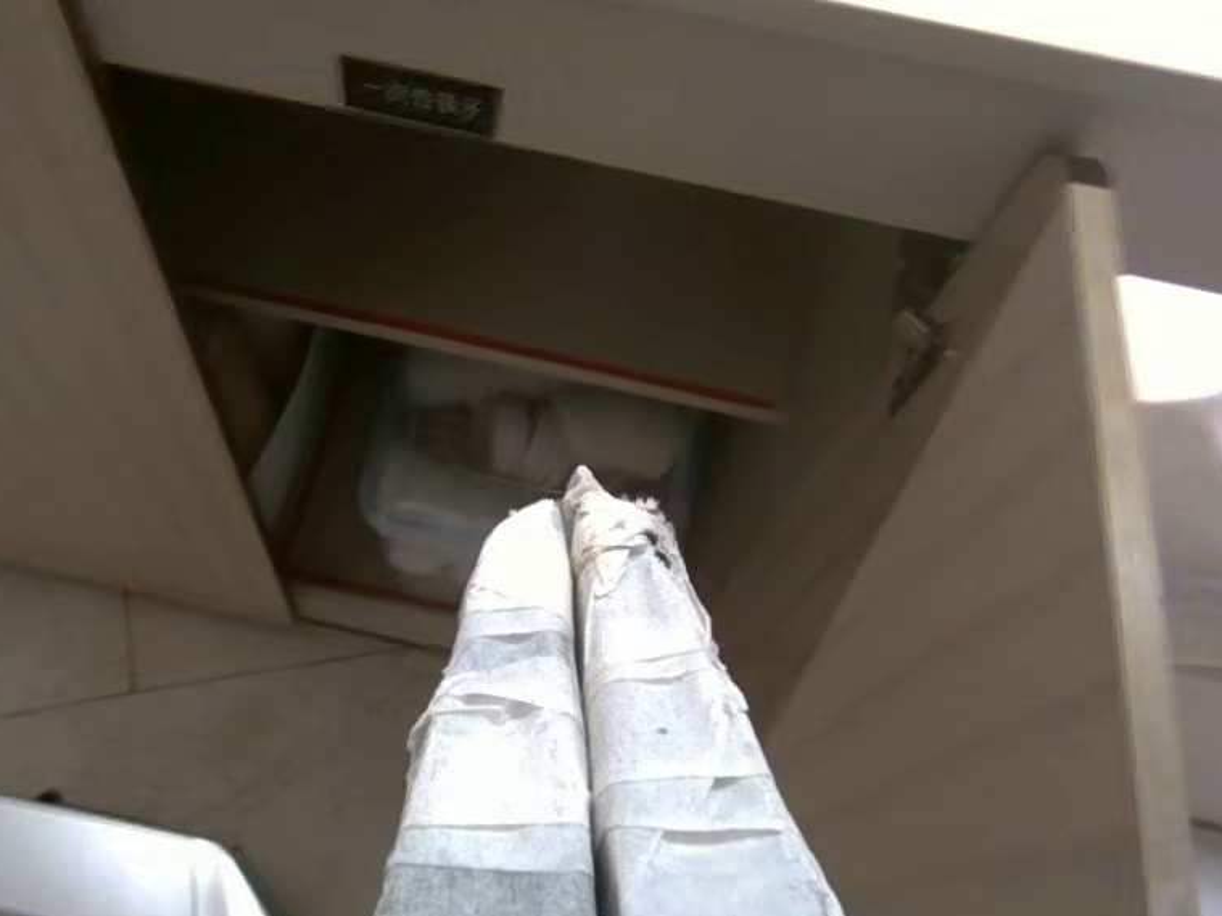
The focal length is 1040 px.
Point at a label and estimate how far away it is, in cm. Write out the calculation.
Location: (419, 94)
Edges: (340, 82), (497, 115)
Apparent span = √((497 - 340)² + (115 - 82)²) = 160 px
Actual span ≈ 6.8 cm
Depth = focal length · actual span / apparent span = 1040 · 6.8 / 160 = 44.2 cm
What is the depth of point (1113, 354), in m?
0.344
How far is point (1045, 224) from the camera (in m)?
0.374
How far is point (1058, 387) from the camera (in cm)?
35.7
